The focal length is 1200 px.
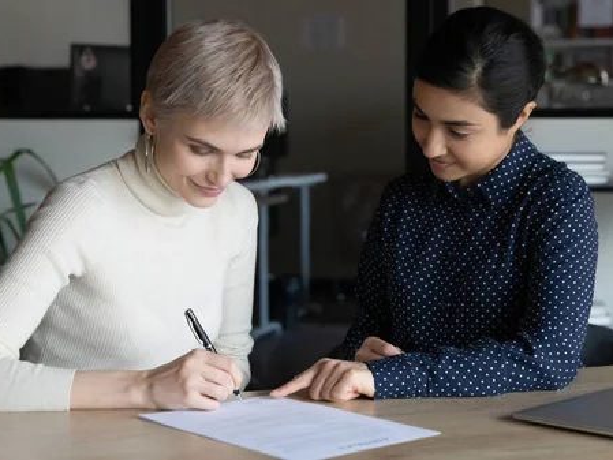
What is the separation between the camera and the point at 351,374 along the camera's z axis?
5.88 feet

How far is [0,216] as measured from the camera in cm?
455

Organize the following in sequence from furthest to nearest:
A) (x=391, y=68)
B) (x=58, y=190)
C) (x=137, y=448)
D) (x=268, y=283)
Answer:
(x=391, y=68), (x=268, y=283), (x=58, y=190), (x=137, y=448)

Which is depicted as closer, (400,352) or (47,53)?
(400,352)

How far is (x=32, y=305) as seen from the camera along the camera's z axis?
1.83 m

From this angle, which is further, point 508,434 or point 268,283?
point 268,283

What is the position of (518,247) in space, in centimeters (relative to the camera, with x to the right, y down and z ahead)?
(38, 3, 215)

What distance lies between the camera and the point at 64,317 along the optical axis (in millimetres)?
2038

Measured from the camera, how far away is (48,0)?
188 inches

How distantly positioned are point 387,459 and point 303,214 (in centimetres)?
556

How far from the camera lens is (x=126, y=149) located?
15.1ft

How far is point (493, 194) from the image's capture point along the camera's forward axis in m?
2.19

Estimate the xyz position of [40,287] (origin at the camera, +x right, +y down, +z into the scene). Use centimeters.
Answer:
(-41, 9, 185)

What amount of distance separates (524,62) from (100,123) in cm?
276

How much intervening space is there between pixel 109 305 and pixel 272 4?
6.26m

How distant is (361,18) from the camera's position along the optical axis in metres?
7.91

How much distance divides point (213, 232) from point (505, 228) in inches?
20.8

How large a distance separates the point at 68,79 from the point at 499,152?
2873mm

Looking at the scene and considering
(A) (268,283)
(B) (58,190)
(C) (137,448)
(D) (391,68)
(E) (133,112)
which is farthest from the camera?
(D) (391,68)

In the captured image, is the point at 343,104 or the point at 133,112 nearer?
the point at 133,112

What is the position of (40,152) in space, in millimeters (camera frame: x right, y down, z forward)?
(-1045, -305, 4713)

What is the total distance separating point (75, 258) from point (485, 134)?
2.41ft

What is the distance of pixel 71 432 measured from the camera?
1610 millimetres
